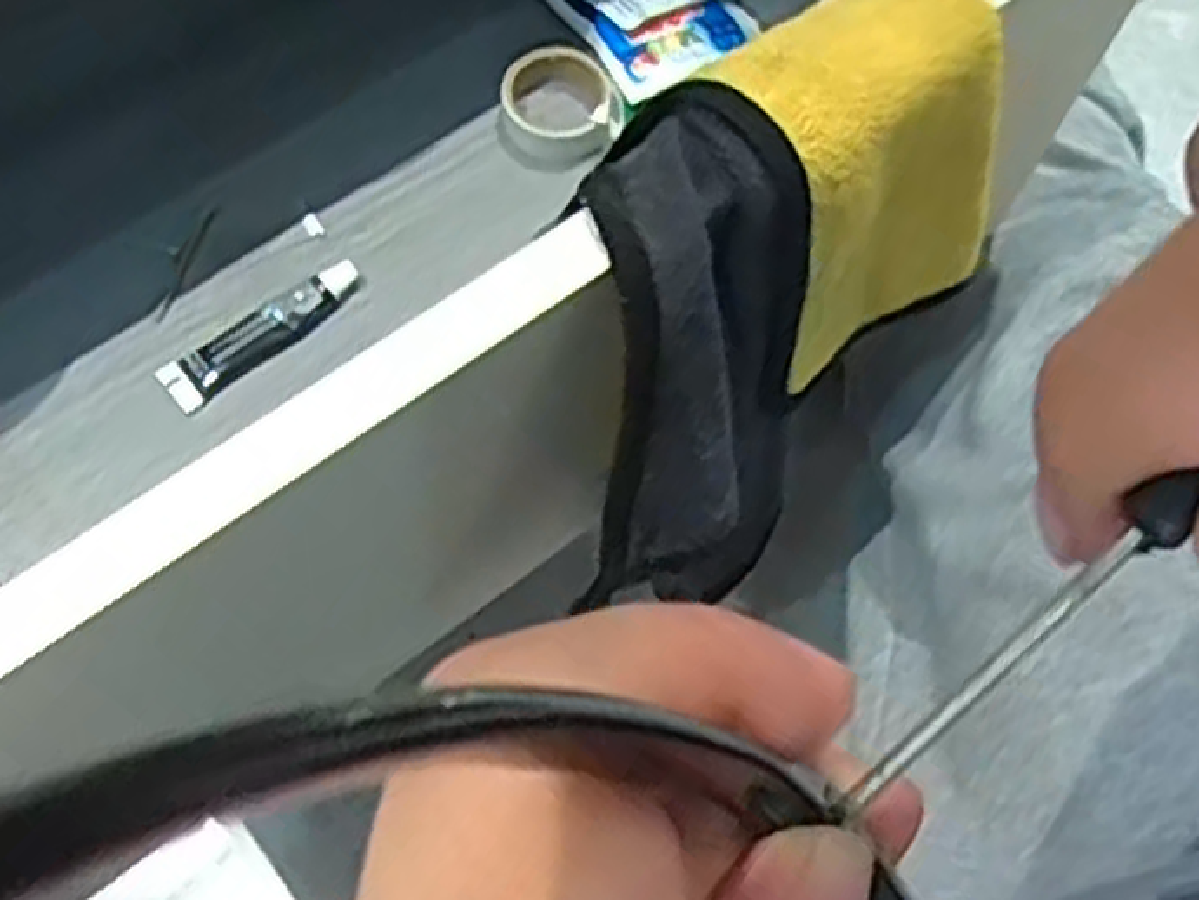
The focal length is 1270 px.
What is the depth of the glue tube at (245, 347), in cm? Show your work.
Endpoints: (168, 396), (359, 276)
Real size ~ 9.0 cm
Size in pixels = sqrt((359 - 168)**2 + (396 - 276)**2) = 226 px
Distance = focal length * real size / size in pixels = 1270 * 9.0 / 226 = 50.6 cm
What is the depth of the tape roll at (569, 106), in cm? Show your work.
Endpoints: (560, 44), (560, 168)
Real size ~ 5.3 cm
Size in pixels = 168 - 44 = 124 px
Distance = focal length * real size / size in pixels = 1270 * 5.3 / 124 = 54.3 cm
